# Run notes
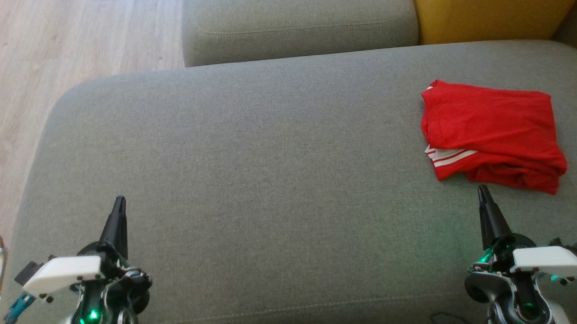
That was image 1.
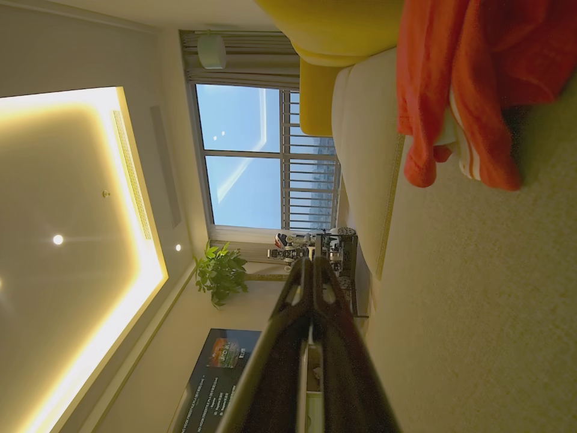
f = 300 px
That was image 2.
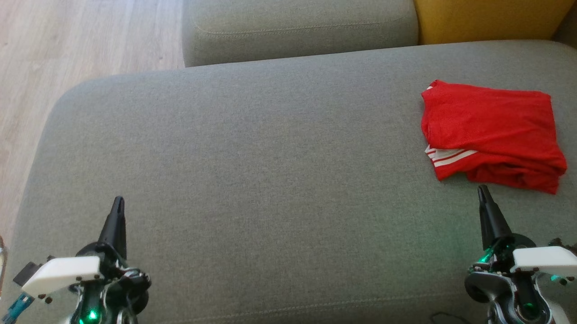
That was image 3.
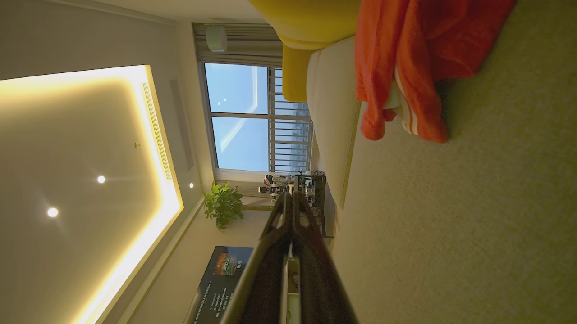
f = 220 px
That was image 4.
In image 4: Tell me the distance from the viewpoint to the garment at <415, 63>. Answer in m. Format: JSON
{"estimate_m": 0.14}
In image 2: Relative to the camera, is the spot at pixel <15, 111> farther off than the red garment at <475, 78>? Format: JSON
{"estimate": true}
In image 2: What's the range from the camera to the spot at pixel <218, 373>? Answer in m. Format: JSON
{"estimate_m": 2.85}
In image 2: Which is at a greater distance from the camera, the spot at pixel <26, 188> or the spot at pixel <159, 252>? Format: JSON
{"estimate": "spot at pixel <159, 252>"}
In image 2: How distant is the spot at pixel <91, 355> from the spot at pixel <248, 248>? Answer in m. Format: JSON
{"estimate_m": 2.42}
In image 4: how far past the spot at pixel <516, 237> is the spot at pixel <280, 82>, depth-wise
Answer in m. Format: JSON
{"estimate_m": 3.70}
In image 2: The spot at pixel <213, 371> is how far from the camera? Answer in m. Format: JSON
{"estimate_m": 2.87}
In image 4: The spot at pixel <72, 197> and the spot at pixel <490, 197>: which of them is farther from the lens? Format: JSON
{"estimate": "spot at pixel <72, 197>"}
